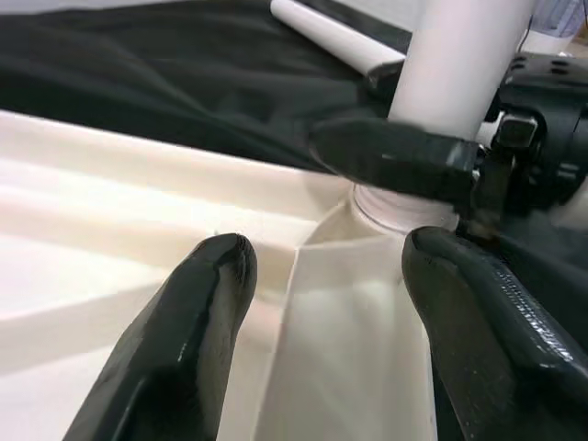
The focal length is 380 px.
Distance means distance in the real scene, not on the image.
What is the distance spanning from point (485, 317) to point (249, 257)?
2.29 inches

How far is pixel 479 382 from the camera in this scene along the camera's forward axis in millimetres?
63

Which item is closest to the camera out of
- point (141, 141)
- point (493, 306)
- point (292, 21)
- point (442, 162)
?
point (493, 306)

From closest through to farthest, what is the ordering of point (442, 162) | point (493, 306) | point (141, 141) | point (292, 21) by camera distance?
point (493, 306)
point (442, 162)
point (141, 141)
point (292, 21)

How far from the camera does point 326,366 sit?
0.138m

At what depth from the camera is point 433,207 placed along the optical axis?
135mm

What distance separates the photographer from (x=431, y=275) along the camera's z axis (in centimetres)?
8.4

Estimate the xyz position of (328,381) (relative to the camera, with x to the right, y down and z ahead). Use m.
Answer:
(0.011, 0.058, 0.134)

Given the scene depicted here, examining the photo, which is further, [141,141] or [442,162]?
[141,141]

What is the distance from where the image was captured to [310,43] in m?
0.366

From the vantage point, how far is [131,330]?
0.207ft

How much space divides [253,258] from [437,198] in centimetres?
6.6

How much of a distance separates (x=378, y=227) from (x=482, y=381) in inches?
3.82

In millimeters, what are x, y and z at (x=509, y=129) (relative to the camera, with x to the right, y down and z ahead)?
(78, -33, 137)

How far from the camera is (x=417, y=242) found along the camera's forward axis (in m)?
0.095

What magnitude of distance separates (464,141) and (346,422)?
0.102 meters

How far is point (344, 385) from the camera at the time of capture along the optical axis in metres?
0.134

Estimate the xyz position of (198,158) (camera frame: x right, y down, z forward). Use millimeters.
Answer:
(-49, -30, 185)

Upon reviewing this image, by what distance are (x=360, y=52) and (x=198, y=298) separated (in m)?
0.289

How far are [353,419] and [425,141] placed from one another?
3.82 inches

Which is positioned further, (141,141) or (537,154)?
(141,141)

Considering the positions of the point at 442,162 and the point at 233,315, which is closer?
the point at 233,315

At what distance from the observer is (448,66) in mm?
128
